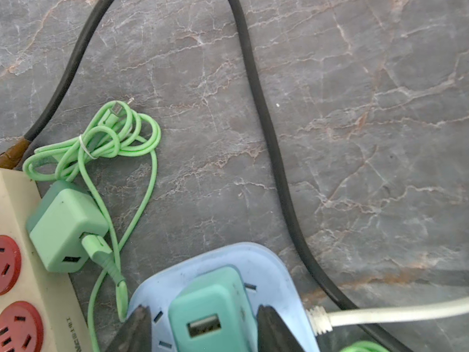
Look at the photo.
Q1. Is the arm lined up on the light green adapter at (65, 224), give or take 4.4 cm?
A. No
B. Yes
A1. A. No

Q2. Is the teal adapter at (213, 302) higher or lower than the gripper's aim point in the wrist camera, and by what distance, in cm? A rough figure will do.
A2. Up by 1 cm.

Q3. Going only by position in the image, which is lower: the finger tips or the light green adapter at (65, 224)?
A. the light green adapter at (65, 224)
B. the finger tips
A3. B. the finger tips

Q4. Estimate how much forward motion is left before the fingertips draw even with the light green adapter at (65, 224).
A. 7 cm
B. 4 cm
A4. A. 7 cm

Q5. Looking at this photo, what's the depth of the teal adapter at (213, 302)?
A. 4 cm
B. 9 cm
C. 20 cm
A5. B. 9 cm

